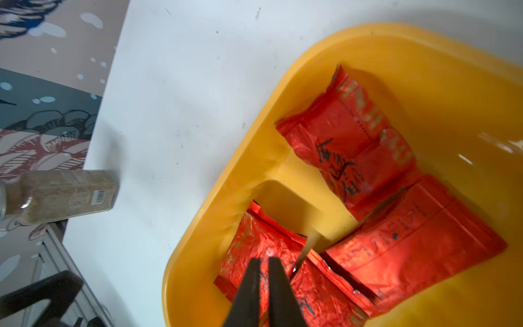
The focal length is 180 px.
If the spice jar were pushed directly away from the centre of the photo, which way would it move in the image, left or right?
left
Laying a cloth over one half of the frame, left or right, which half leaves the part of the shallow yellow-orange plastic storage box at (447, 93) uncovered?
left
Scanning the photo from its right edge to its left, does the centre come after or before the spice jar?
before
